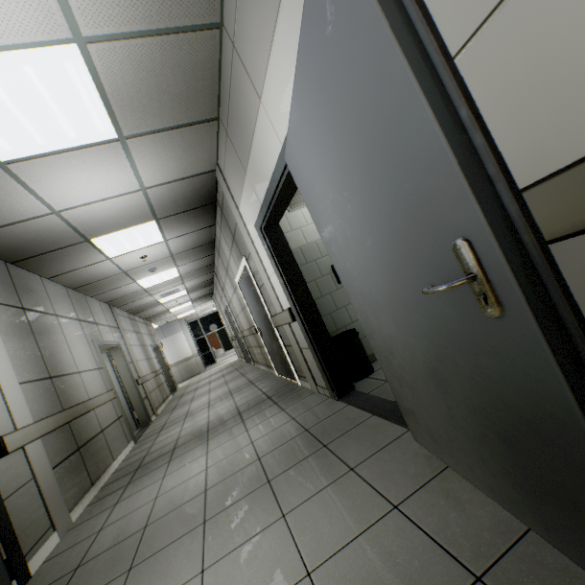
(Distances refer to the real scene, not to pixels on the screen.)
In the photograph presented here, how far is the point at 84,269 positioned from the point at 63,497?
11.9ft

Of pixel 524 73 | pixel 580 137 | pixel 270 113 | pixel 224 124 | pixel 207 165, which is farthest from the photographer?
pixel 207 165

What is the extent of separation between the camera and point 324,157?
4.71 ft

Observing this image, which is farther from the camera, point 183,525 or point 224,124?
point 224,124

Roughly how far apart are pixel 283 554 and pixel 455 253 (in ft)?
5.47

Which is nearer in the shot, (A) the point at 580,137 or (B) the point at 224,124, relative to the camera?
(A) the point at 580,137

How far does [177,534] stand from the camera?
2.18 metres

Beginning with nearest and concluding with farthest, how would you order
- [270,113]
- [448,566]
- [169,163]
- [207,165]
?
[448,566]
[270,113]
[169,163]
[207,165]

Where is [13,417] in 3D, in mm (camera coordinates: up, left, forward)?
(-1242, 2765, 3107)

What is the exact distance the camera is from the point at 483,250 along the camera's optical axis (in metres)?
0.76

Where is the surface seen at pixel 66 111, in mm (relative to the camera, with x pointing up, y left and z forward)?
(1450, 1808, 2475)

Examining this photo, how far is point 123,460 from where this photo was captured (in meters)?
5.10

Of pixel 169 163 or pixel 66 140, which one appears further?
pixel 169 163

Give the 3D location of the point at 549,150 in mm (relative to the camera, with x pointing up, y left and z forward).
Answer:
(388, -698, 819)

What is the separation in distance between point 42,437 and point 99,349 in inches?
118

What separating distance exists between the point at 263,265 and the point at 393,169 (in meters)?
3.12

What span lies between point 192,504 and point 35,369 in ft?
9.26

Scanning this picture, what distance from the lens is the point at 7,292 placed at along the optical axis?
13.0 ft

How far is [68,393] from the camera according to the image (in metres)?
4.39

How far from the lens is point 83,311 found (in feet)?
20.9

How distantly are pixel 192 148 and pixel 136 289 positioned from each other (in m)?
5.63

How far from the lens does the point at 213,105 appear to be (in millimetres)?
3073

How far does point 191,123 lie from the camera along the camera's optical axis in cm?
319
